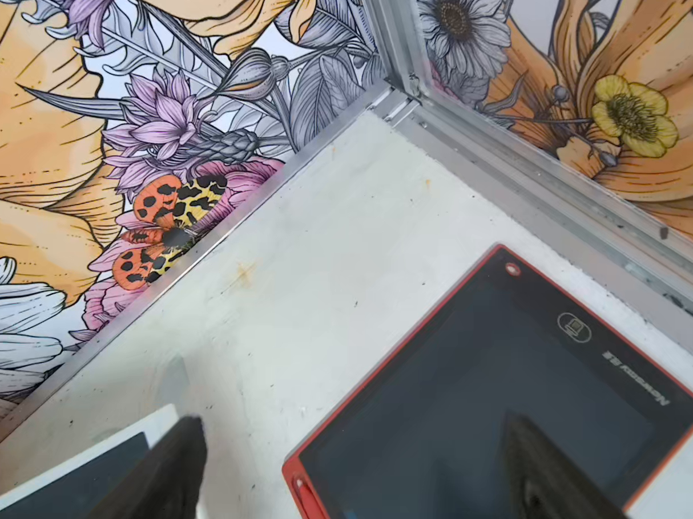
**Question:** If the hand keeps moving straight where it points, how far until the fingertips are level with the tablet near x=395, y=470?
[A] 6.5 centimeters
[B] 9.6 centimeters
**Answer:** [B]

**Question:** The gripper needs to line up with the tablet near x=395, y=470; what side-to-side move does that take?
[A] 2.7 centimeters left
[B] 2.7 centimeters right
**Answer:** [B]

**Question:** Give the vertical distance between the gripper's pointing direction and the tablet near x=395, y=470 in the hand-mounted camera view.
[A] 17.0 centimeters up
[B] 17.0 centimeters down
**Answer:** [B]

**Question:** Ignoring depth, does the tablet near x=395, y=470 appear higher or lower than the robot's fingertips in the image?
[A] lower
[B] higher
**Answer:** [A]

